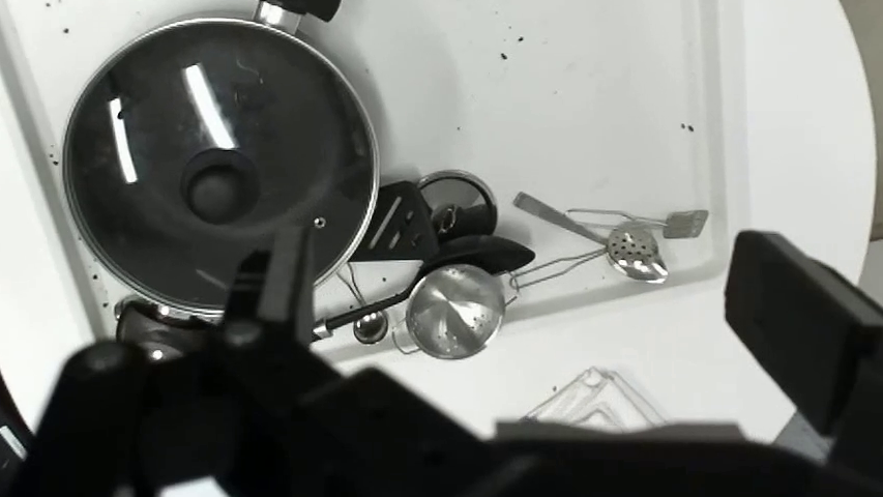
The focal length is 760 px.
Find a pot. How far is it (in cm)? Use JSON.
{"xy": [219, 151], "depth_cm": 64.5}
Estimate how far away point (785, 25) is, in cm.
68.0
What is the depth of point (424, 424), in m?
0.089
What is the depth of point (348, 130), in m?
0.626
